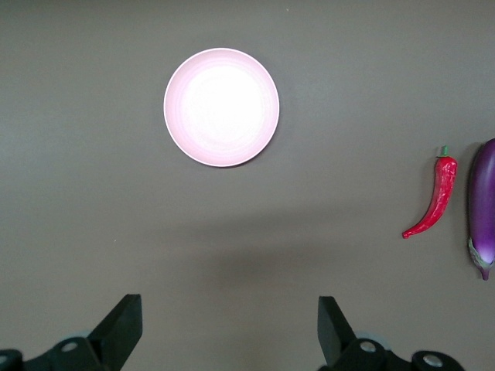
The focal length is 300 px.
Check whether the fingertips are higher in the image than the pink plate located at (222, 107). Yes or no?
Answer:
no
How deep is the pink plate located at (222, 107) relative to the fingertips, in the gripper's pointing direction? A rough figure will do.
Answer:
15 in
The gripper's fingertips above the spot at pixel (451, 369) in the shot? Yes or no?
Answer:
yes
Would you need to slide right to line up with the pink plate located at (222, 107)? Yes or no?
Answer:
no
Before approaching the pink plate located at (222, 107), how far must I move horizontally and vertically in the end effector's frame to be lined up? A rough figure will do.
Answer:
2 in left, 7 in up
